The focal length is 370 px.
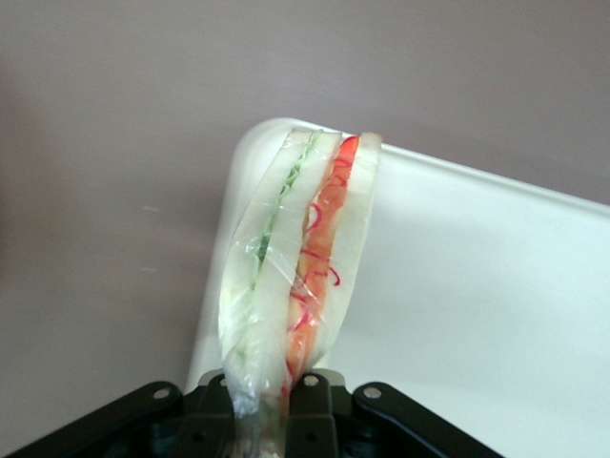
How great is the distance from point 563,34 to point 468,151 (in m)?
0.090

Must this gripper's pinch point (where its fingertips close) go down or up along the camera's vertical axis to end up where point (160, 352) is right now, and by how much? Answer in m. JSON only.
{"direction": "down", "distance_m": 0.040}

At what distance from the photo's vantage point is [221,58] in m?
0.239

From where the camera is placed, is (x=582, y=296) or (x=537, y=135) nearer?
(x=537, y=135)

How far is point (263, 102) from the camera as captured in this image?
0.803ft

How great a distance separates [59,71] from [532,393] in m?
0.414

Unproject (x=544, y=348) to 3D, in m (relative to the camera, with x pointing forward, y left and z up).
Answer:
(0.280, -0.181, -0.087)

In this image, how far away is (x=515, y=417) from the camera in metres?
0.295

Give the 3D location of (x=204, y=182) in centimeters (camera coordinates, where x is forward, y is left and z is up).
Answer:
(25.7, 7.2, 3.6)

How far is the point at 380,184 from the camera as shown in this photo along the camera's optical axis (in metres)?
0.254

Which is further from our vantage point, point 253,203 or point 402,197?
point 402,197

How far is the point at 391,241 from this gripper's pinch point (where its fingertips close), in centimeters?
13.1

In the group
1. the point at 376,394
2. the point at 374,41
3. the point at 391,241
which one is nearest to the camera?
the point at 376,394

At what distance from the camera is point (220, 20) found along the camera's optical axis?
234 mm

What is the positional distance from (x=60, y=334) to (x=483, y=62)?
36.2 cm

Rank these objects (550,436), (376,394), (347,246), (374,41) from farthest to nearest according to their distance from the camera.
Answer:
(550,436) → (374,41) → (347,246) → (376,394)

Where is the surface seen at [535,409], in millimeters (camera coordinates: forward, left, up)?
(293, -181, -140)

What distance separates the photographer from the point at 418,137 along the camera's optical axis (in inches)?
9.80

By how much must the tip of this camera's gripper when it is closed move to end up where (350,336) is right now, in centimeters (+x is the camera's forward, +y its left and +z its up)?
(11.6, -4.4, -2.5)

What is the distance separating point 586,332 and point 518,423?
0.296 feet

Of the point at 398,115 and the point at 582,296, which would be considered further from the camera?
the point at 582,296

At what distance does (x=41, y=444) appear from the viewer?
9.0cm

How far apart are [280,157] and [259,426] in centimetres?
11.7

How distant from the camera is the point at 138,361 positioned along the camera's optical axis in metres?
0.289

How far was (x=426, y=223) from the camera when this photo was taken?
0.260 m

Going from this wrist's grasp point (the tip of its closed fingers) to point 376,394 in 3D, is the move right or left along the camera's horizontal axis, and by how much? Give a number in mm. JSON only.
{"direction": "right", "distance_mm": 32}

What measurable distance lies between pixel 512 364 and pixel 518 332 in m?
0.028
